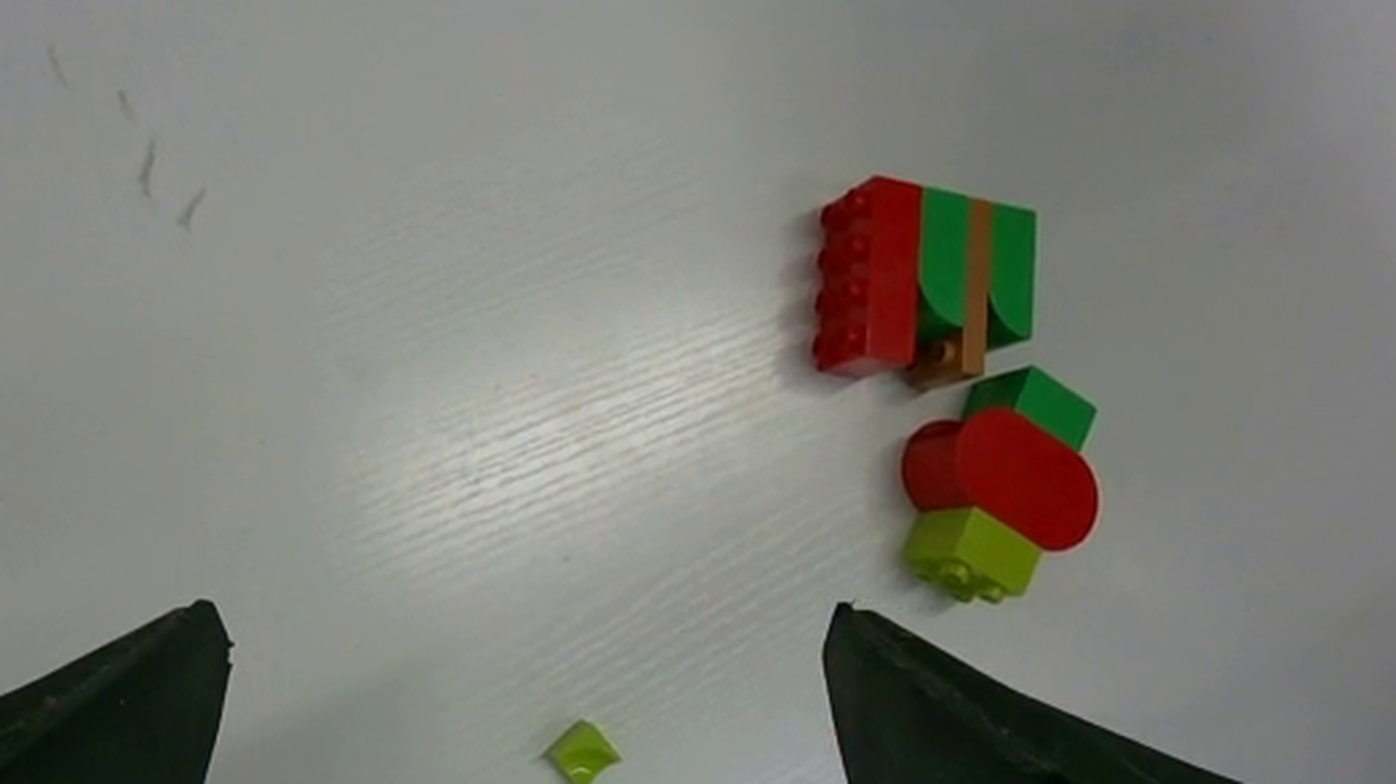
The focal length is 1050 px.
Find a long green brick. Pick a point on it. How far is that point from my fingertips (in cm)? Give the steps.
Where the fingertips would meet: at (521, 632), depth: about 14.9 cm
Long green brick: at (942, 271), depth: about 36.1 cm
Forward = object depth - fingertip depth = 36.1 - 14.9 = 21.2 cm
Right of the fingertips: about 13.6 cm
Down from the fingertips: about -9.8 cm
Distance = sqrt(forward^2 + right^2 + down^2) = sqrt(21.2^2 + 13.6^2 + (-9.8)^2) = 27.0 cm
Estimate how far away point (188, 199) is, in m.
0.321
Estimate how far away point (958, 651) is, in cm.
38.6
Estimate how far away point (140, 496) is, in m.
0.311
